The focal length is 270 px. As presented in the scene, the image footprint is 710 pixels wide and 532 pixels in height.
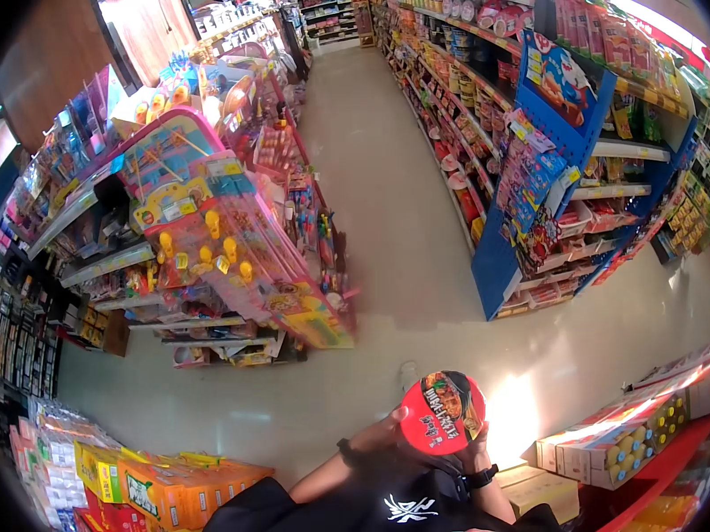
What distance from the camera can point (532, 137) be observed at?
64.6 cm

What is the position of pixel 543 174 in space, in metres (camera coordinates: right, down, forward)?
(0.565, -0.273, 0.638)

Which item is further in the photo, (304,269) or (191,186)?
(304,269)

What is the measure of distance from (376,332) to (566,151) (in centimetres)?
143.5

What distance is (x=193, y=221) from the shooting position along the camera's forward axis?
55.1 cm

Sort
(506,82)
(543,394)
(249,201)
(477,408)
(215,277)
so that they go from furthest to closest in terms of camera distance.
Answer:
(543,394) → (506,82) → (215,277) → (249,201) → (477,408)

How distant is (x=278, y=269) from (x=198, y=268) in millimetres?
219

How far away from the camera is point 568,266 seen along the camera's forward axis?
1.12 metres

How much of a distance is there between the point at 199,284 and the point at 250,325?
510 mm

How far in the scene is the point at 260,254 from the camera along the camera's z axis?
698mm

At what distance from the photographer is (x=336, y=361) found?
160.1 centimetres

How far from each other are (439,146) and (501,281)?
135.2cm

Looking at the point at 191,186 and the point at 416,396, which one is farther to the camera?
the point at 191,186

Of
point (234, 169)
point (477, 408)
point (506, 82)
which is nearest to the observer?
point (477, 408)

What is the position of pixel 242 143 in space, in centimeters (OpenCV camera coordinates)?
(-42.1, -45.1, 87.9)

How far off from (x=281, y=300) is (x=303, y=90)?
350.3cm

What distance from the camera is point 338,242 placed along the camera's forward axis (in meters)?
1.59

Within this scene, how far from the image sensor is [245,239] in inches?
25.11

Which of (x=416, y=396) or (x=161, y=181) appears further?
(x=161, y=181)

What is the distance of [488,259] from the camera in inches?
51.52

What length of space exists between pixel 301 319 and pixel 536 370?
141.8 cm

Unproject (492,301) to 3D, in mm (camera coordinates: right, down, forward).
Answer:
(751, 200, 1347)

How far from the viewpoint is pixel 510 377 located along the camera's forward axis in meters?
1.36
